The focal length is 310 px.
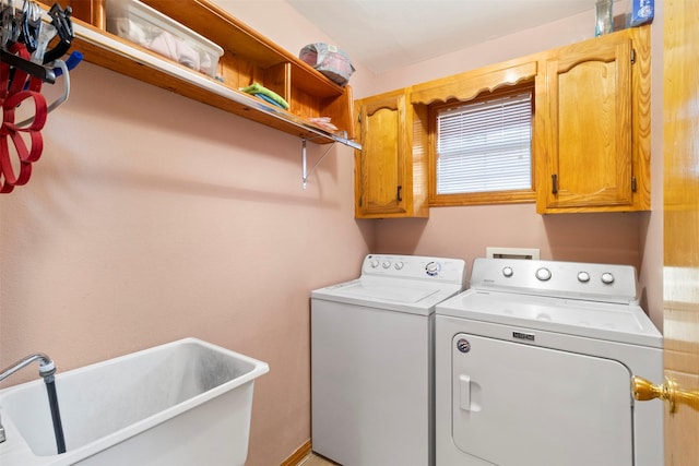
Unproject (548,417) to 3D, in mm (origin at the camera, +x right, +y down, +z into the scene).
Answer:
(774, 717, 1218)

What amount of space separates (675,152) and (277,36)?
5.80 ft

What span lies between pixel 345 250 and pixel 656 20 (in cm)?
192

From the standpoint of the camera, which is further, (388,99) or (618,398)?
(388,99)

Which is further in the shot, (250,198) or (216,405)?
(250,198)

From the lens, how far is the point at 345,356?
1.72 meters

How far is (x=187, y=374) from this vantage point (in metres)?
1.19

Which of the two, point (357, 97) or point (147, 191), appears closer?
point (147, 191)

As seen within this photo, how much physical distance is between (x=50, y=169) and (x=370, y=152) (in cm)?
174

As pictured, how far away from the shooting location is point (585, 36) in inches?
72.1

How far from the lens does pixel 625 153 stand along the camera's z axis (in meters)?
1.49

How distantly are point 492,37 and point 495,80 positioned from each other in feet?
1.60

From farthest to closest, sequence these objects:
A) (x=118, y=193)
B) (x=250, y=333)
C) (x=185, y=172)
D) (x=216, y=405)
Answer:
(x=250, y=333)
(x=185, y=172)
(x=118, y=193)
(x=216, y=405)

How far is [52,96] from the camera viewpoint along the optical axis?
955mm

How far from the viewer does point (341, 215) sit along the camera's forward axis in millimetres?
2193

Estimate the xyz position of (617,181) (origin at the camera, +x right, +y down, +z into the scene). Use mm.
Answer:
(1284, -246, 1502)

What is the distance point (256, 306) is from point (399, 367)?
0.77 metres

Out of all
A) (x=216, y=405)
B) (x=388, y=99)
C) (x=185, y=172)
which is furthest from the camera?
(x=388, y=99)

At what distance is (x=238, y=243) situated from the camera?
149 centimetres

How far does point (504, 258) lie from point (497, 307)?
66cm

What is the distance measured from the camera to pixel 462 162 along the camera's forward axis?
89.1 inches

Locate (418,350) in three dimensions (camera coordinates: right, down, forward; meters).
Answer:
(0.33, 0.56, 1.48)

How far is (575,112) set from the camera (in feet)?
5.24
